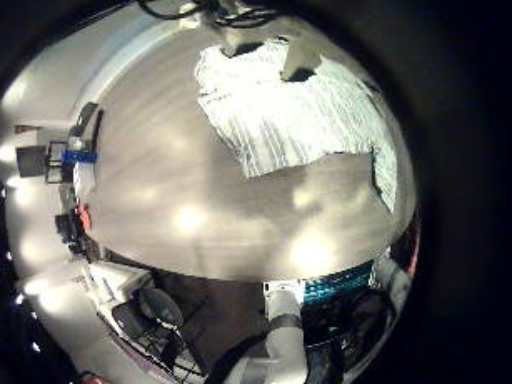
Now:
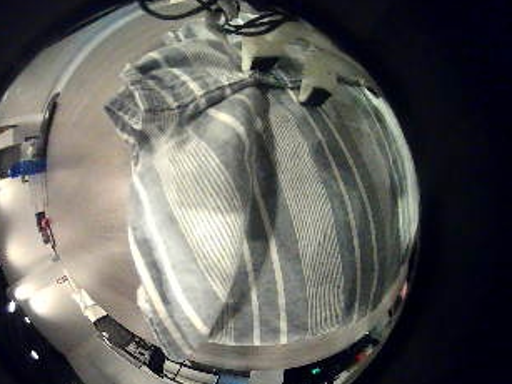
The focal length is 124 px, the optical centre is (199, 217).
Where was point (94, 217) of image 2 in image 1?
[175, 168]
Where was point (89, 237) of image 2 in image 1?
[165, 183]
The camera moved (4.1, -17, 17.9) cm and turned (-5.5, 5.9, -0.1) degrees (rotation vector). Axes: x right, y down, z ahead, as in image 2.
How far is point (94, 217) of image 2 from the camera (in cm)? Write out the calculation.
Match in image 1: (175, 168)
Lens distortion: too large to triangulate
Estimated depth ≈ 13.6 cm
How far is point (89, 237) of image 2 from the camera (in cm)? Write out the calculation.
Match in image 1: (165, 183)
Lens distortion: too large to triangulate
Estimated depth ≈ 15.9 cm
